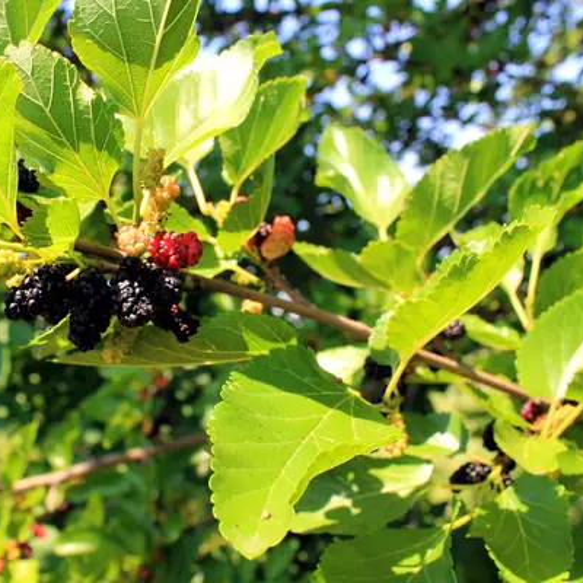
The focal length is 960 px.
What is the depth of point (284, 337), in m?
0.253
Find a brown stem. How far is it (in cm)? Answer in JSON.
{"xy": [333, 322], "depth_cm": 28.1}
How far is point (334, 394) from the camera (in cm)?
24.1
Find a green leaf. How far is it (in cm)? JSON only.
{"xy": [200, 346], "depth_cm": 25.0}
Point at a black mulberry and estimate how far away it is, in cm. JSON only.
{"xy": [89, 309], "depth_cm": 23.5}
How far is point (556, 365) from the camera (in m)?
0.285
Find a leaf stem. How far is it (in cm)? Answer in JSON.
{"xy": [137, 171], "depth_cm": 24.3}
